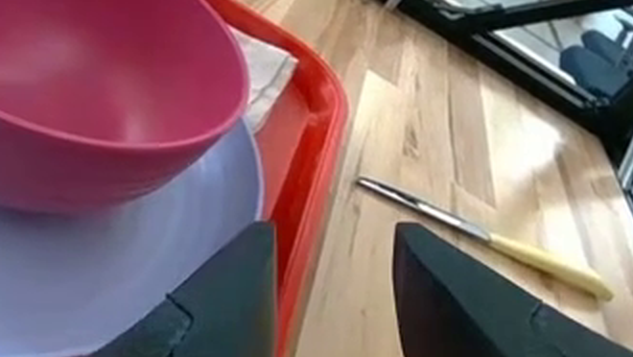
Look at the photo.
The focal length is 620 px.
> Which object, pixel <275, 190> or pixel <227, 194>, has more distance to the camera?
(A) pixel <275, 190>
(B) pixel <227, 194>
(A)
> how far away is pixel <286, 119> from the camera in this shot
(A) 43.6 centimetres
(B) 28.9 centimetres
(A)
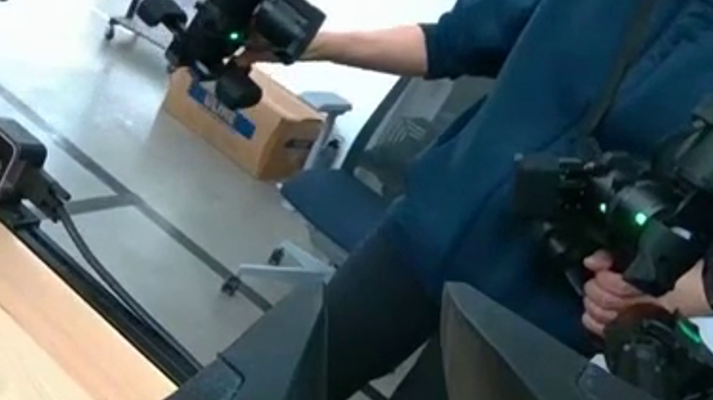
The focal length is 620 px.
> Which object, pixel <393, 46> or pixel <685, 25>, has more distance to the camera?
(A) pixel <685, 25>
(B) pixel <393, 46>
(B)
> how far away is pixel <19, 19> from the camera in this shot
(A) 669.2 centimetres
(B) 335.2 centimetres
(B)
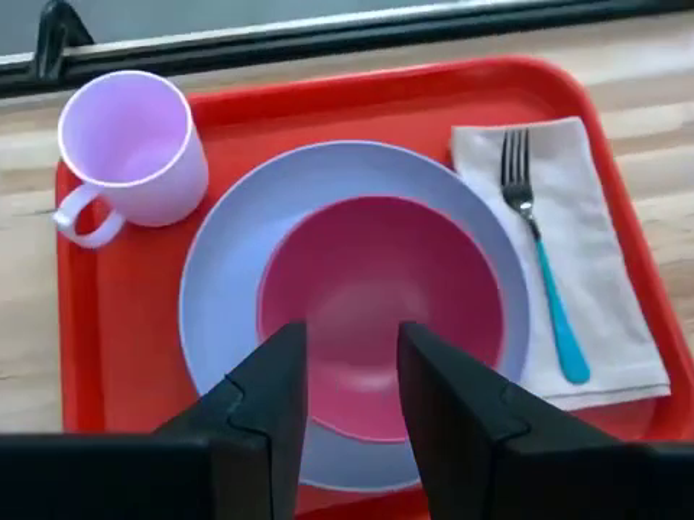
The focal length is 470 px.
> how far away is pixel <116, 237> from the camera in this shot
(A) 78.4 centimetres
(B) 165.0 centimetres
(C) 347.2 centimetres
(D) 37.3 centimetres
(D)
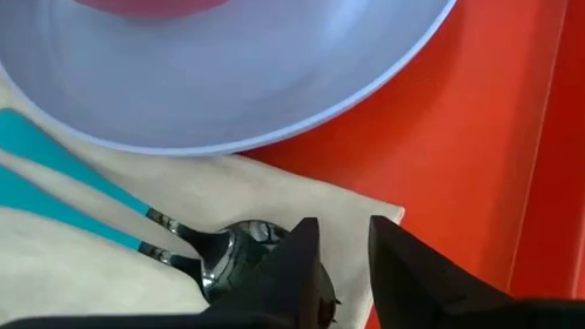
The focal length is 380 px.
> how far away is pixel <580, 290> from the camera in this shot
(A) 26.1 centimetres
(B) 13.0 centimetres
(B)
